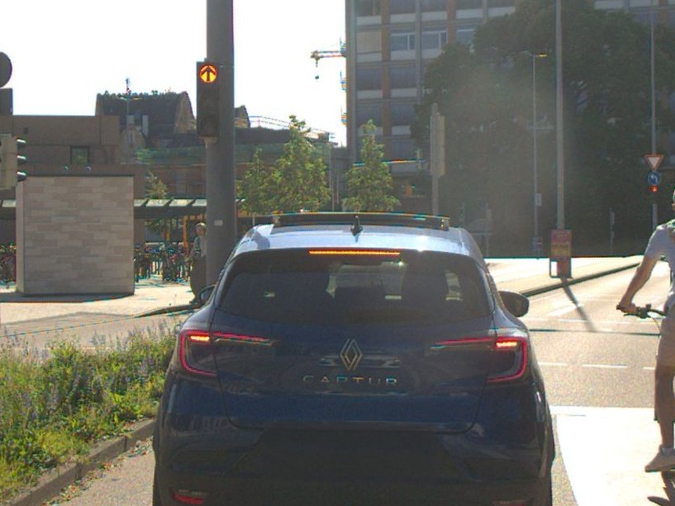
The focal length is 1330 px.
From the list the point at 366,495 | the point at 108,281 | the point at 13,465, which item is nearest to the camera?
the point at 366,495

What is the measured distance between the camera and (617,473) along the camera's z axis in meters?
8.79

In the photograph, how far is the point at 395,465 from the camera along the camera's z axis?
218 inches

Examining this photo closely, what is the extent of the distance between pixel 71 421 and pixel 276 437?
3.96 m

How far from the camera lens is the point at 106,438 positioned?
9.14m

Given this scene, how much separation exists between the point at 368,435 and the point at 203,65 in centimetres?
934

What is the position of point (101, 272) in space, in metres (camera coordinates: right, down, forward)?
(-5.86, 0.47, 32.87)

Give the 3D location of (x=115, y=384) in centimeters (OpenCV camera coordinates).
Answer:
(-189, 106, 1127)

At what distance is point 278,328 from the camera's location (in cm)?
564

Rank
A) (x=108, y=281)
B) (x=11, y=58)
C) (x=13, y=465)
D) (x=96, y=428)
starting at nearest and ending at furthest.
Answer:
1. (x=13, y=465)
2. (x=96, y=428)
3. (x=11, y=58)
4. (x=108, y=281)

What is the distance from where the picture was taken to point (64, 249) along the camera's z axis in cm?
3260

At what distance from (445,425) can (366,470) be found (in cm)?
37

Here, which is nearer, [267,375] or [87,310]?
[267,375]

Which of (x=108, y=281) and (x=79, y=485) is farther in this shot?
(x=108, y=281)

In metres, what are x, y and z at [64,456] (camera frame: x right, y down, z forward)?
(-1.68, 1.19, 8.13)

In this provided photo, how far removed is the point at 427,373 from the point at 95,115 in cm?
6654

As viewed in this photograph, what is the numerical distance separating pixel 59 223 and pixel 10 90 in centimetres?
999

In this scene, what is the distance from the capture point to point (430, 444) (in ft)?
18.2

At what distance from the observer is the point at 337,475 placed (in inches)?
219

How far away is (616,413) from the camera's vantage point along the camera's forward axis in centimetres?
1147

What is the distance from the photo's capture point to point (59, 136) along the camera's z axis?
6969cm

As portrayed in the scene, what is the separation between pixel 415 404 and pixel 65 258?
1101 inches

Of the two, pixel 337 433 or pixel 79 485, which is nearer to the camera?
pixel 337 433
